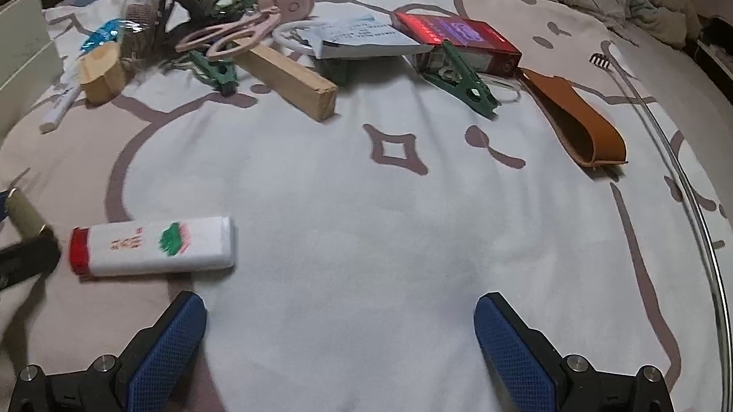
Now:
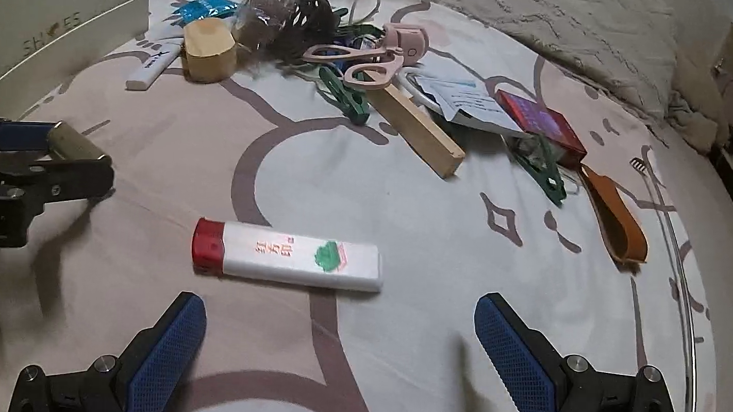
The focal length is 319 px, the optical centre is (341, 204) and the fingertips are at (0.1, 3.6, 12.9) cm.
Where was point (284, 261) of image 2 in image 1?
[134, 253]
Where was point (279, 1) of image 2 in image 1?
[146, 5]
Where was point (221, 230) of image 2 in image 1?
[86, 236]
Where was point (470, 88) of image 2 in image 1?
[363, 22]
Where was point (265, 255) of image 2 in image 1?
[118, 251]
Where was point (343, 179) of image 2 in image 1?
[203, 156]
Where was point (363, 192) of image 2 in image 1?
[221, 162]
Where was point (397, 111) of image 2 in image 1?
[265, 68]
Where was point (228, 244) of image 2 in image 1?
[91, 248]
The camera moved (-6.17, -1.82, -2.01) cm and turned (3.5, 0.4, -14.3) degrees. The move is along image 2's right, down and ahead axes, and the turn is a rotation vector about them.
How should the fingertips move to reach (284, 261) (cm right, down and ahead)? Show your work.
In image 1: (134, 253)
Lens distortion: too large to triangulate
Depth by eye ≈ 12.2 cm
Right of the camera = (x − centre x) × depth ÷ focal length = (284 − 341) × 12.2 ÷ 319 = -2.2 cm
Down from the camera = (y − centre y) × depth ÷ focal length = (261 − 204) × 12.2 ÷ 319 = 2.2 cm
Offset = (right, down, depth) − fingertips = (-2.2, 2.2, 12.2) − (0.1, 3.6, 12.9) = (-2.3, -1.4, -0.7) cm
Is that point where the fingertips would close? maybe
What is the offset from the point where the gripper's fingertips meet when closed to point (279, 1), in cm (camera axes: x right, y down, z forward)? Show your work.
In image 1: (146, 5)
Lens distortion: too large to triangulate
Depth by eye ≈ 19.8 cm
Right of the camera ≈ -4.6 cm
Down from the camera ≈ -15.0 cm
Offset = (right, down, depth) − fingertips = (-4.6, -15.0, 19.8) − (0.1, 3.6, 12.9) = (-4.7, -18.6, 6.9) cm
Is that point where the fingertips would close? no
